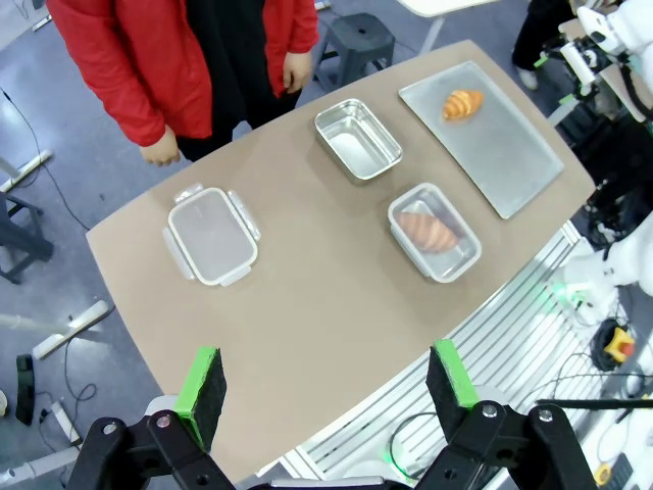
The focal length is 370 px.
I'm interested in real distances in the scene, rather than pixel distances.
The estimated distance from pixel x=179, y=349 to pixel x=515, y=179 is eighty-five centimetres.
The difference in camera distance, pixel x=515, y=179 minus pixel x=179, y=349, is nineteen centimetres.
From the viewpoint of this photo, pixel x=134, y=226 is seventy centimetres away.
